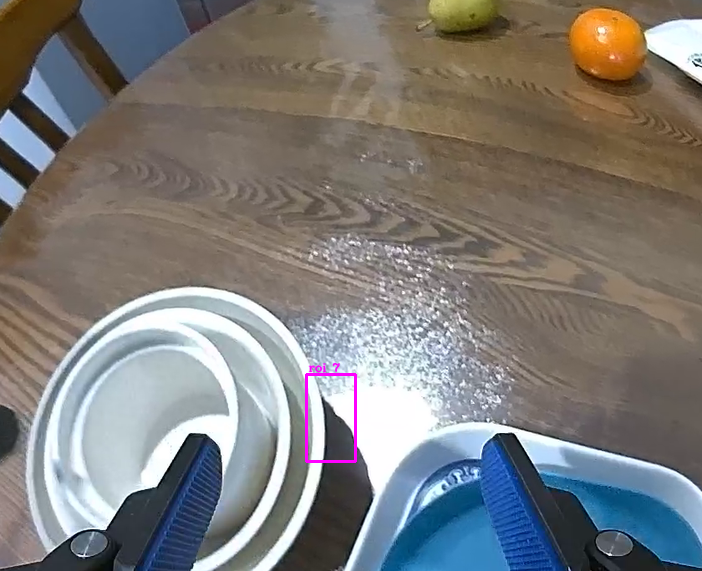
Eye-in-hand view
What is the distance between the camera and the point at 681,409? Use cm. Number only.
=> 20.5
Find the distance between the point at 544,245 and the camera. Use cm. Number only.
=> 27.2
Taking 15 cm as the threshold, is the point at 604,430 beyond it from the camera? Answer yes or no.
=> yes
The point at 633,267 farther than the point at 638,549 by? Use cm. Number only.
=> 18.3
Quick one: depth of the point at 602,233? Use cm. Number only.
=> 26.8
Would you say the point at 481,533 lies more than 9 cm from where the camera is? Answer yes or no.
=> yes
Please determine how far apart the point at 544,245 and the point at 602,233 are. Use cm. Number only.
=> 3.7
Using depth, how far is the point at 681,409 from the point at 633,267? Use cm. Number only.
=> 8.4
